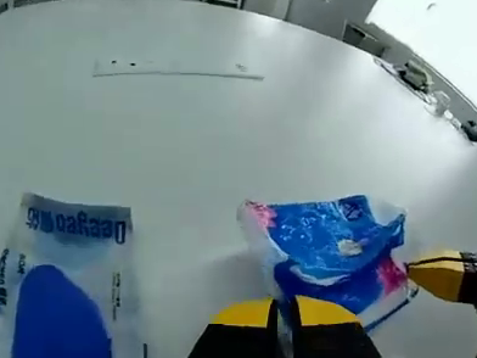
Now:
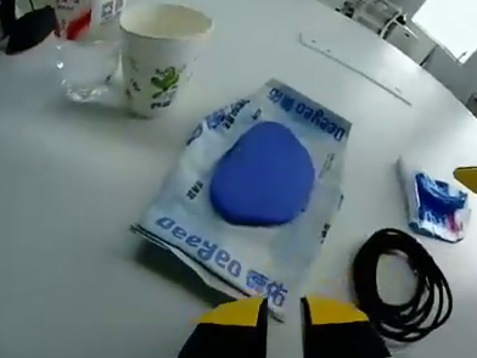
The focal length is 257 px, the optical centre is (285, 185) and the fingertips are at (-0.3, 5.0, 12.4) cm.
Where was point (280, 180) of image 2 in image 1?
[68, 355]
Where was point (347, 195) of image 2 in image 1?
[156, 331]
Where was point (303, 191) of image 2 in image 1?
[104, 350]
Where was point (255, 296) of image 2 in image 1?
out of view
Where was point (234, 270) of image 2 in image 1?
out of view
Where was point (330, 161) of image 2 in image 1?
[117, 288]
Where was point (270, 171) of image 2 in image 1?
[54, 347]
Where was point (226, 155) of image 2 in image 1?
[14, 347]
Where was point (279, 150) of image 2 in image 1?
[55, 306]
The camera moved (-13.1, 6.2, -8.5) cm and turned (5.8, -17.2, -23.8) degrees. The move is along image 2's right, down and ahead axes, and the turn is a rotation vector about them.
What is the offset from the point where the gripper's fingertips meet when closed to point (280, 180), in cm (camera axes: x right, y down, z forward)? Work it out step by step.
Match in image 1: (68, 355)
Lens distortion: too large to triangulate
Depth by eye ≈ 20.1 cm
Right of the camera = (x - centre x) * depth / focal length = (280 - 285) * 20.1 / 257 = -0.4 cm
Down from the camera = (y - centre y) * depth / focal length = (180 - 185) * 20.1 / 257 = -0.4 cm
Offset = (right, down, depth) - fingertips = (-0.4, -0.4, 20.1) - (-0.3, 5.0, 12.4) = (-0.1, -5.4, 7.7) cm
Between the fingers? no
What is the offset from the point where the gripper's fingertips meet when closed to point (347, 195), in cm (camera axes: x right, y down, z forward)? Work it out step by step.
Match in image 1: (156, 331)
Lens distortion: too large to triangulate
Depth by eye ≈ 24.4 cm
Right of the camera = (x - centre x) * depth / focal length = (347 - 285) * 24.4 / 257 = 5.9 cm
Down from the camera = (y - centre y) * depth / focal length = (195 - 185) * 24.4 / 257 = 0.9 cm
Offset = (right, down, depth) - fingertips = (5.9, 0.9, 24.4) - (-0.3, 5.0, 12.4) = (6.2, -4.1, 12.0) cm
Between the fingers? no
